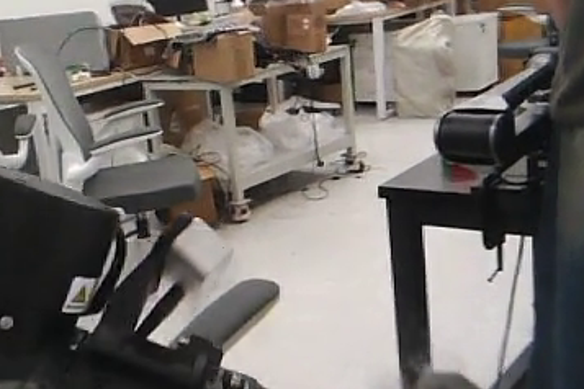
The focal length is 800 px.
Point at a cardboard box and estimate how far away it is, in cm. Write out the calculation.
Pixel: (224, 59)
Endpoints: (194, 60), (254, 56)
Size in the image = sqrt((254 - 194)**2 + (60 - 56)**2) = 60 px
Actual size ~ 28.1 cm
Depth = focal length * actual size / size in the image = 800 * 28.1 / 60 = 374.7 cm
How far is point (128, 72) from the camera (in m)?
3.938
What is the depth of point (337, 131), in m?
4.219
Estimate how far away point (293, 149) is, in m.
4.030
